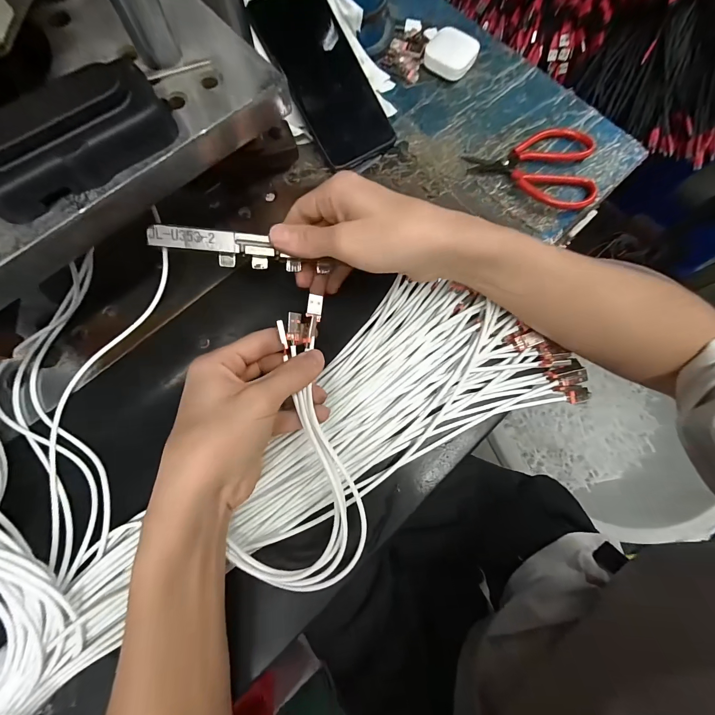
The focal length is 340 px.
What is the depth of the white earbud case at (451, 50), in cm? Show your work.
Opposite edges: (463, 31), (436, 75)
True size across the view ≈ 5.4 cm
Size in pixels = sqrt((463 - 436)^2 + (75 - 31)^2) = 52 px
Distance from the camera = focal length * true size / size in pixels = 340 * 5.4 / 52 = 35.3 cm
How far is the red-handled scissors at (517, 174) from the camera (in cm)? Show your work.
Opposite edges: (462, 157), (588, 157)
True size across the view ≈ 12.3 cm
Size in pixels = 588 - 462 = 126 px
Distance from the camera = focal length * true size / size in pixels = 340 * 12.3 / 126 = 33.2 cm
